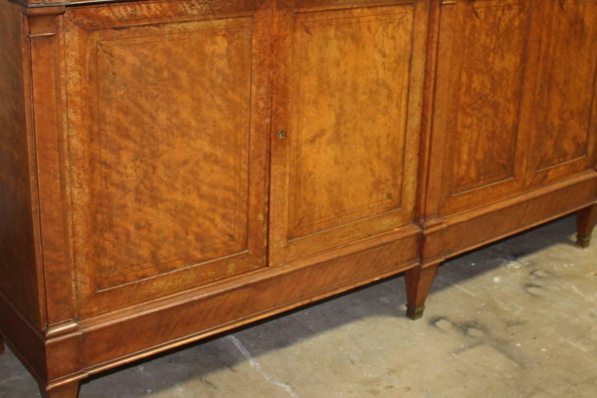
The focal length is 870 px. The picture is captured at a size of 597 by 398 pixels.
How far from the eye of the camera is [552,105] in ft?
10.1

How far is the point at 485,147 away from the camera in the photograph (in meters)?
2.93

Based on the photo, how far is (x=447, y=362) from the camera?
2688mm

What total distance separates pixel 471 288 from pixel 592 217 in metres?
0.66

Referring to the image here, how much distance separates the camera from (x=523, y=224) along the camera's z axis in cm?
318

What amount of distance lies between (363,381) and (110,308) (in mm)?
790

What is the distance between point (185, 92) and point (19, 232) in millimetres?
526

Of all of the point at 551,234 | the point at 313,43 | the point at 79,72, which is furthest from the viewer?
the point at 551,234

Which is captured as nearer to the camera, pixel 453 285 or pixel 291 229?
pixel 291 229

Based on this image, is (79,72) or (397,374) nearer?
(79,72)

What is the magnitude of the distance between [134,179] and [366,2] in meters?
0.82

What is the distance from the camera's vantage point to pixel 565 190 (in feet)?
10.7

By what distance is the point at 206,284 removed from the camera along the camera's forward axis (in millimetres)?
2398

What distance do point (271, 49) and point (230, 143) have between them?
271 mm

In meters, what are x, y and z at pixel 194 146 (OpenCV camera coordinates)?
(-0.26, -0.13, 2.24)

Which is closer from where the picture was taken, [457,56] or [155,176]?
[155,176]

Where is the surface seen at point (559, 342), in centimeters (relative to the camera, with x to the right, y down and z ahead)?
(85, 47, 282)

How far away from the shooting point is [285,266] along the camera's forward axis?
254 centimetres

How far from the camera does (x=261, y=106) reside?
7.61 ft

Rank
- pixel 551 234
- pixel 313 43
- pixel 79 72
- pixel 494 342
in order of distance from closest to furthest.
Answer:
pixel 79 72
pixel 313 43
pixel 494 342
pixel 551 234

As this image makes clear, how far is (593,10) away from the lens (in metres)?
3.05

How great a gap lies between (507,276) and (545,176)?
0.40 metres

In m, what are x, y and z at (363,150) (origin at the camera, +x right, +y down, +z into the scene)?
(0.19, -0.14, 2.60)
